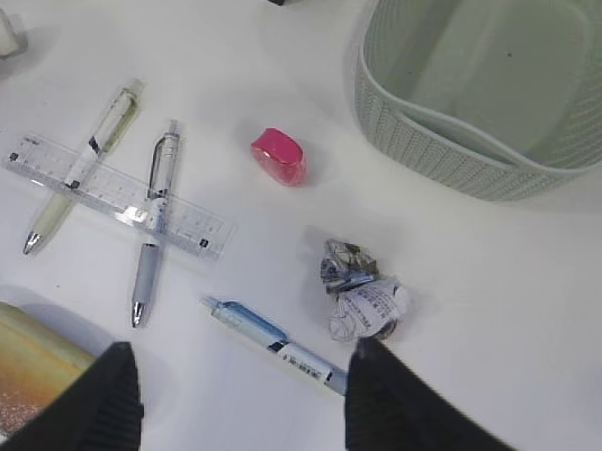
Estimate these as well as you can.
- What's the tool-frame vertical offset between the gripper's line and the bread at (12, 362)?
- Nudge it 11.4 cm down.
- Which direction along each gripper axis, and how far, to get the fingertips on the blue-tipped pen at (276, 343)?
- Shift 2.7 cm right, 13.1 cm down and 19.0 cm forward.
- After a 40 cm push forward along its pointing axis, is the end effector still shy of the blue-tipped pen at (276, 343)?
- no
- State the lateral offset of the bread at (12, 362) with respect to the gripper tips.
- 12.2 cm left, roughly.
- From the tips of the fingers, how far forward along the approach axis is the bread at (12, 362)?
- Approx. 15.3 cm.
